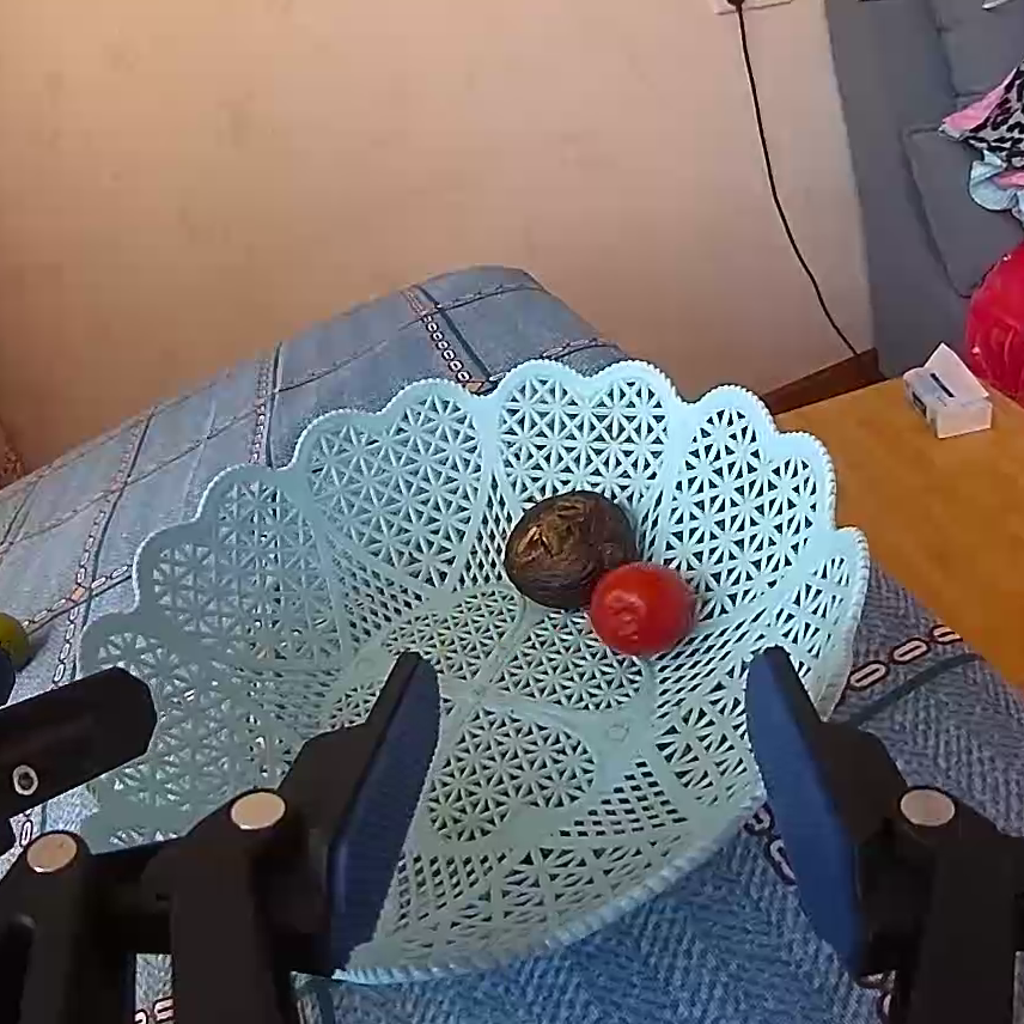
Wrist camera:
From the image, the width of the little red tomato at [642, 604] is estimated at 2.9 cm.
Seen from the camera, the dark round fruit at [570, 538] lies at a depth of 22.2 cm.
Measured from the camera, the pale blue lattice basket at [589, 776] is 17.8 cm away.
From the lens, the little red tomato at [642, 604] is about 19.6 cm away.
